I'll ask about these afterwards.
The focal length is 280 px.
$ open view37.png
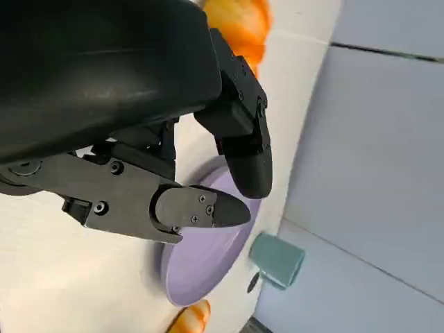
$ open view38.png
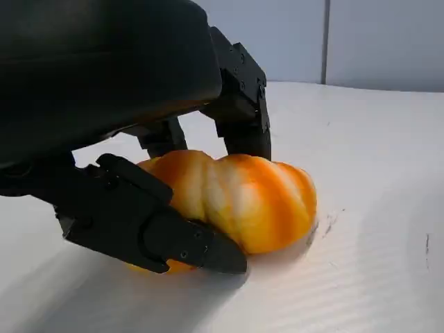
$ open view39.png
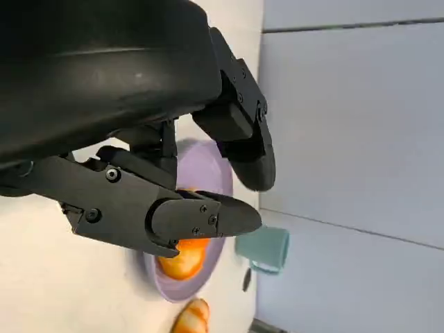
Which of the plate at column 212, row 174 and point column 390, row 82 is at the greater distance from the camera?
The more distant is point column 390, row 82.

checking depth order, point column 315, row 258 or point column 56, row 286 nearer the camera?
Point column 56, row 286 is closer.

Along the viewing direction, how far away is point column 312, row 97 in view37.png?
Roughly 544 millimeters from the viewpoint.

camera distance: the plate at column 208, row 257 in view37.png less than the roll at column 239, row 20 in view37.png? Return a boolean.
False

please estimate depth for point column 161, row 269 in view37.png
Its depth is about 278 millimeters.

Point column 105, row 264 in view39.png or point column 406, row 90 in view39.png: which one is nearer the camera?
Point column 105, row 264 in view39.png is closer.

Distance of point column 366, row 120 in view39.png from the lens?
501 millimeters, roughly.

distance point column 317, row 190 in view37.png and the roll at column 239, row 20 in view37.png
Estimated: 452 millimeters.

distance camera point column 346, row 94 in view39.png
Roughly 502 millimeters.

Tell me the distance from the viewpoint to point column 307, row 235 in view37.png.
Approximately 642 millimeters.

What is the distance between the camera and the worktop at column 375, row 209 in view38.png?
It's 164 millimeters away.

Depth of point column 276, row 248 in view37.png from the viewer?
That's 539 millimeters.

